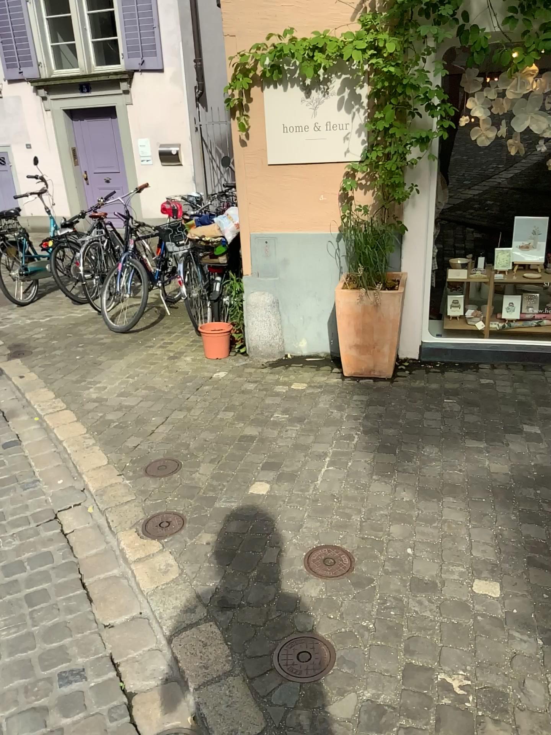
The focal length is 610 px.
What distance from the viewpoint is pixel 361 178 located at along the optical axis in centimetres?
394

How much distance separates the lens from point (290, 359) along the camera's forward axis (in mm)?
4496

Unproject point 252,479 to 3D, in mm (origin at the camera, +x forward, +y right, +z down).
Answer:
(2844, -101, 559)

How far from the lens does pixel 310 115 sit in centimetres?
382

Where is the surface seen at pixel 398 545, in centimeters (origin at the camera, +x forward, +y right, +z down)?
(232, 47, 71)

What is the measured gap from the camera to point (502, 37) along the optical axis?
3373 millimetres

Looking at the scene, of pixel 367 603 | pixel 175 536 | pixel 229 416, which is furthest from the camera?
pixel 229 416

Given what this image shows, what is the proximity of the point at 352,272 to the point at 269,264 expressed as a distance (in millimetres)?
785

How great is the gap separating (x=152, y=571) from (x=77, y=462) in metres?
1.10

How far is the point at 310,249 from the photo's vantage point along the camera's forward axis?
13.8 ft

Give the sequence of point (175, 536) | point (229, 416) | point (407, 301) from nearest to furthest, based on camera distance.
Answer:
point (175, 536) → point (229, 416) → point (407, 301)

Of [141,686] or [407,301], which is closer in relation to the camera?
[141,686]

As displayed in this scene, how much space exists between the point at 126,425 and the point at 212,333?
127cm

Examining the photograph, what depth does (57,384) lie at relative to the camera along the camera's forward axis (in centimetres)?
419

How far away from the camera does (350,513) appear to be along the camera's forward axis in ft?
8.31

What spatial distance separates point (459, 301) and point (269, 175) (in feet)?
5.54

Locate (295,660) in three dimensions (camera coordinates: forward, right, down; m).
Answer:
(1.81, 0.06, 0.89)

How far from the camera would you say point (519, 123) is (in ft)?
12.1

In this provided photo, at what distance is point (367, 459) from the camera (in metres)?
2.97

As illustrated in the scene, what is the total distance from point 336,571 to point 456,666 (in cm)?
52

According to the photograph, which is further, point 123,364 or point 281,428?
point 123,364

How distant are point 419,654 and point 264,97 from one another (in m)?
3.27
